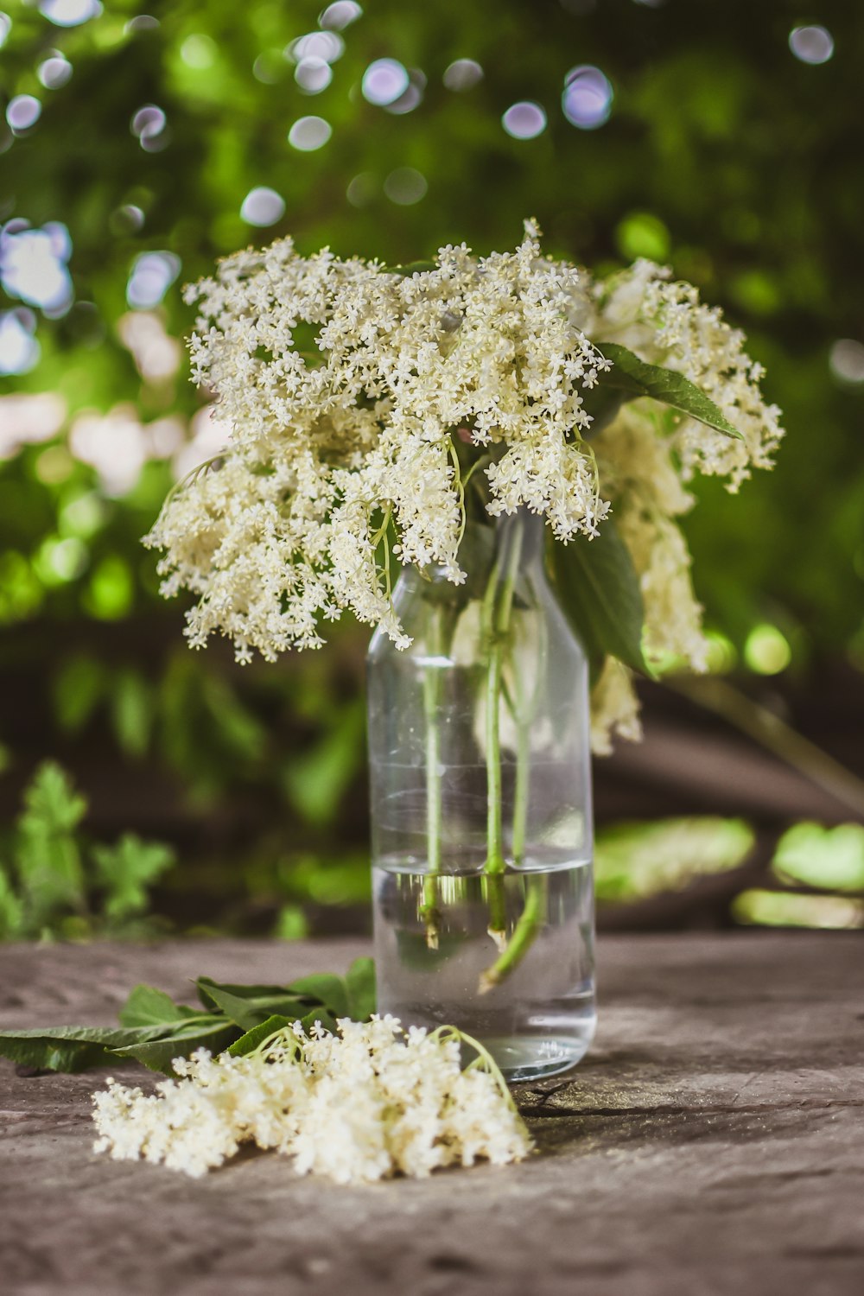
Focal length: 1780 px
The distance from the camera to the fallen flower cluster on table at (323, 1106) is 51 cm.
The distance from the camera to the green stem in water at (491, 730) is 61 cm.
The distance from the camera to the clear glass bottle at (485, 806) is 61 cm.
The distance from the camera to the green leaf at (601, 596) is 64 cm.
